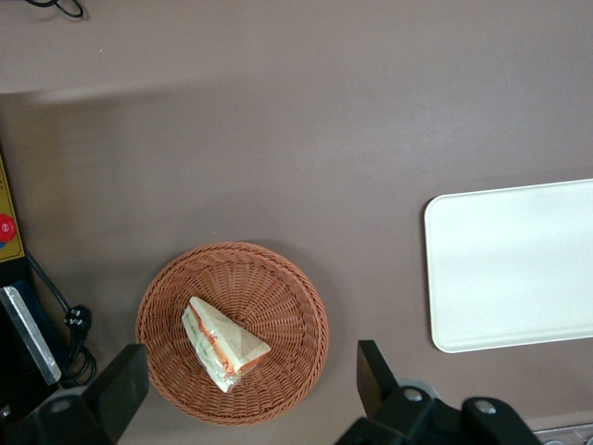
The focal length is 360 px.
Prompt: What is the Euclidean distance between the spot at pixel x=399, y=110 and the spot at pixel x=258, y=377, in inches?
Response: 19.3 in

Prompt: What is the true 3D distance from the spot at pixel x=361, y=288 to the tray at pixel x=509, y=269, in inches? (Use "none" if it's out of view.)
Response: 9.7 in

